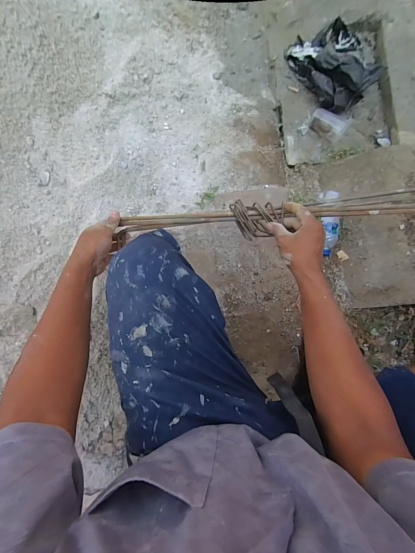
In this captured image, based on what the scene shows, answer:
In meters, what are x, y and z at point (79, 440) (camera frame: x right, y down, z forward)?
(-0.274, 0.351, 0.564)

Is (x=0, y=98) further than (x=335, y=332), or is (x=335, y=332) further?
(x=0, y=98)

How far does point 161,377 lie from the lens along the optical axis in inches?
13.66

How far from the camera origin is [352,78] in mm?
643

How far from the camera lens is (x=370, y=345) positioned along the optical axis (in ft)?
2.222

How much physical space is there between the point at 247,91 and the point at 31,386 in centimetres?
80.9

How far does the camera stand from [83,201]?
62.3 cm

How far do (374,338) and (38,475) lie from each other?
2.393ft

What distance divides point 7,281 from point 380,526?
722 mm

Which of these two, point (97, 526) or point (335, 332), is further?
point (335, 332)

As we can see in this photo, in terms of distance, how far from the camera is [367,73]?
2.063 ft

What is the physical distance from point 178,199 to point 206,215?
0.696 feet

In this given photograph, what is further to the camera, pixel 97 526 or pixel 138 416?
pixel 138 416

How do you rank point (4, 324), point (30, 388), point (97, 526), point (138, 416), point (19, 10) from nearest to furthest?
point (97, 526) → point (30, 388) → point (138, 416) → point (4, 324) → point (19, 10)

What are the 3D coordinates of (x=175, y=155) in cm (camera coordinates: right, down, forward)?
(-8.5, -31.9, 69.5)

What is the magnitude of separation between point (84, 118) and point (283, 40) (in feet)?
1.923

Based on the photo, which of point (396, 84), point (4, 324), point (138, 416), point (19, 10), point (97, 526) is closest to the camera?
point (97, 526)

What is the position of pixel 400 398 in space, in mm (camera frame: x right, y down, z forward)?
(258, 163, 352)

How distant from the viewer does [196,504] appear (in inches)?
8.23

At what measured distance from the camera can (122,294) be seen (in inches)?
13.31

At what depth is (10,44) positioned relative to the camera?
0.616 metres

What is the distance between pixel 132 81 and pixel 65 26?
19.4 cm

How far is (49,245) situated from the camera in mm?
635
